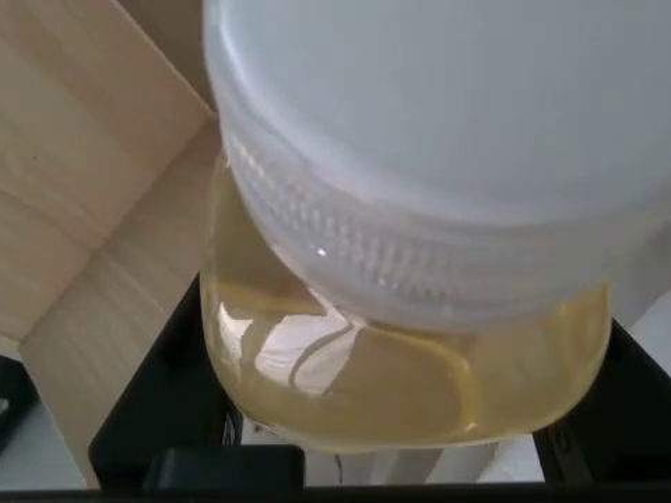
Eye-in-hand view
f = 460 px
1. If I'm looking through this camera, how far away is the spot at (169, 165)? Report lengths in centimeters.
51.2 centimeters
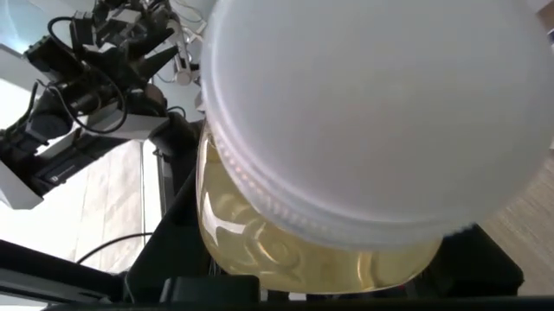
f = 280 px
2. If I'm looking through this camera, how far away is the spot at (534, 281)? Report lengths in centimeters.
26.8 centimeters
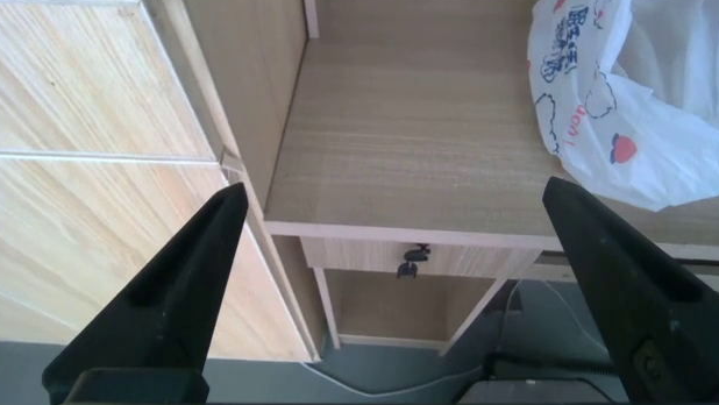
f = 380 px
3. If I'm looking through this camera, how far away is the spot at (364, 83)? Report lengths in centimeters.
52.5 centimeters
